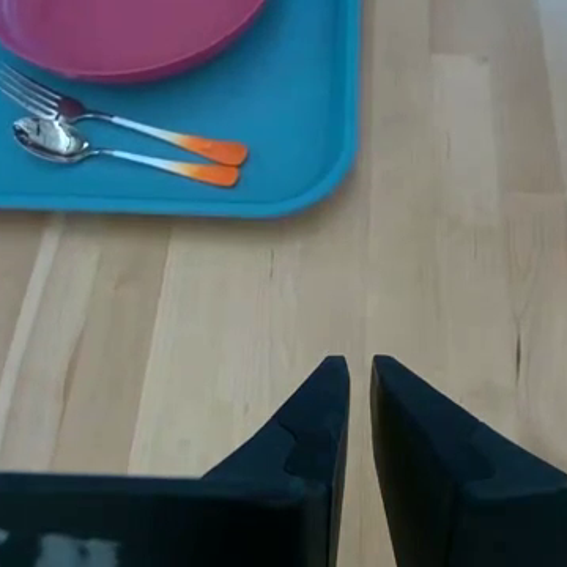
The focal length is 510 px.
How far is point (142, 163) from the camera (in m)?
0.384
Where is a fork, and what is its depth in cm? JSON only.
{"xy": [43, 101], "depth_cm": 40.5}
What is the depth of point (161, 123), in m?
0.401
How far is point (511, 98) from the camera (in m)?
0.408
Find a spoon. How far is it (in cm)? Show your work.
Pixel: (49, 139)
Endpoints: (13, 130), (229, 187)
Size in the image = sqrt((229 - 13)^2 + (187 - 130)^2) = 223 px
Actual size ≈ 16.6 cm
Distance from the camera = focal length * actual size / size in the image = 510 * 16.6 / 223 = 38.0 cm
